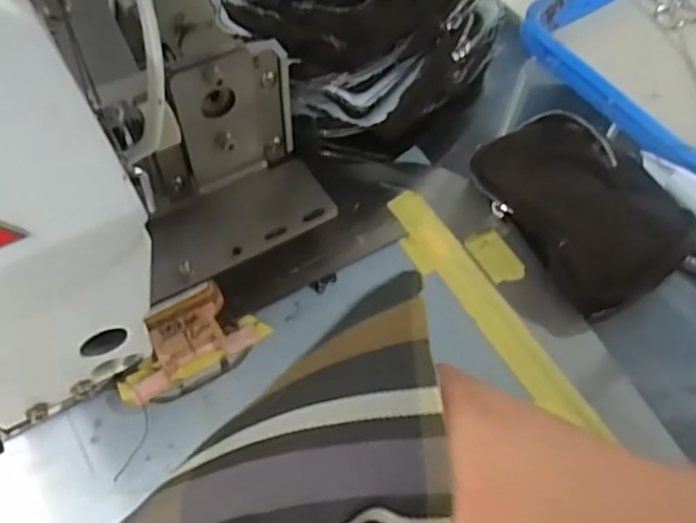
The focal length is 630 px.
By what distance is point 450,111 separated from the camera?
490 millimetres

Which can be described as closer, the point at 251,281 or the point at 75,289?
the point at 75,289

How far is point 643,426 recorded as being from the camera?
0.350 metres

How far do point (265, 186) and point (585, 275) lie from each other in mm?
202

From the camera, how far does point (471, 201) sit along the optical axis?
43.5cm

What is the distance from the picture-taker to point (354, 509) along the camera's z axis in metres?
0.128

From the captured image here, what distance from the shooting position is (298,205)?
382 mm

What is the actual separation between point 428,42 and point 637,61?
23.6 cm

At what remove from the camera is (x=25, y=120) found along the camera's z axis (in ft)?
0.505

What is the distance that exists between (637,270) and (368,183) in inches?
7.26

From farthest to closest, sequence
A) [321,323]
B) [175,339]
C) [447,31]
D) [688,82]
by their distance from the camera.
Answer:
[688,82] → [447,31] → [321,323] → [175,339]

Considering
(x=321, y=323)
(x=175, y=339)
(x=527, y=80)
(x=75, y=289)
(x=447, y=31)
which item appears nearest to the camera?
(x=75, y=289)

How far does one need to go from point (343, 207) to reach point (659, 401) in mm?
227

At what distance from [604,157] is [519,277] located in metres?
0.123

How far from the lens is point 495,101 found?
67.8cm

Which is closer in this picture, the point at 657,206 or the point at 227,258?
the point at 227,258

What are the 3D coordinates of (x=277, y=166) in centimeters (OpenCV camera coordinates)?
(-4.3, -5.9, 39.5)

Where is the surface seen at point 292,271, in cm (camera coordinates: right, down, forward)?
(-3.5, 0.6, 40.0)

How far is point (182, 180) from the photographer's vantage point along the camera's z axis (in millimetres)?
375

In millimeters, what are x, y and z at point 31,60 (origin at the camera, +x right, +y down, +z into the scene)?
(-72, -45, 147)

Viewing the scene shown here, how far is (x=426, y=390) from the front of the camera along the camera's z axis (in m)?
0.138

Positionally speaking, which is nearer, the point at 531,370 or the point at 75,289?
the point at 75,289

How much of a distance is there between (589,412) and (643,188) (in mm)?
169
